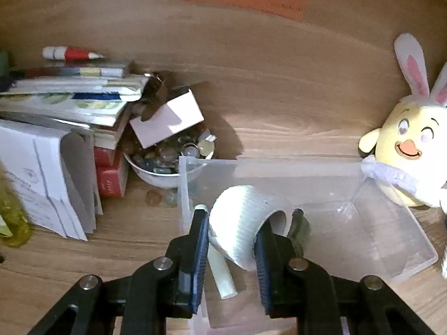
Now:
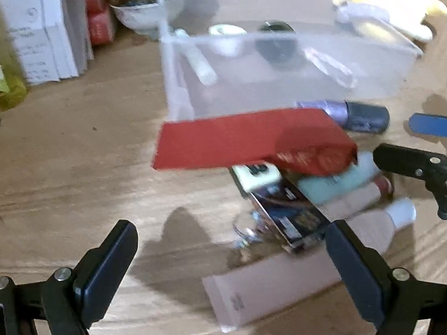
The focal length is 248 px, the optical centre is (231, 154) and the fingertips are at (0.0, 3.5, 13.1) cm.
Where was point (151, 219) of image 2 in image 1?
out of view
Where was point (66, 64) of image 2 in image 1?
[73, 228]
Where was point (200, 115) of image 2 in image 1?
out of view
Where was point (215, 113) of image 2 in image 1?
out of view
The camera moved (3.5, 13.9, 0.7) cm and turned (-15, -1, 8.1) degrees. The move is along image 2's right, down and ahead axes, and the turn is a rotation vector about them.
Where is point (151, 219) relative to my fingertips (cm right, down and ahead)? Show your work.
Same point in image 1: out of view, so can't triangulate
Depth ≈ 14.5 cm
Right of the camera ≈ -5.0 cm
Down from the camera ≈ 4.0 cm
From the fingertips = (right, down, depth) - fingertips = (-5.0, 4.0, 14.5) - (0.0, 3.5, 13.1) = (-5.0, 0.5, 1.4) cm
Between the fingers? maybe
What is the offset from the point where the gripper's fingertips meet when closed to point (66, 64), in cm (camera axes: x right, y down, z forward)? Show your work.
Same point in image 1: (73, 228)
Lens distortion: too large to triangulate
Depth ≈ 21.3 cm
Right of the camera ≈ -18.0 cm
Down from the camera ≈ -9.9 cm
From the fingertips = (right, down, depth) - fingertips = (-18.0, -9.9, 21.3) - (0.0, 3.5, 13.1) = (-18.0, -13.4, 8.2) cm
Between the fingers? no
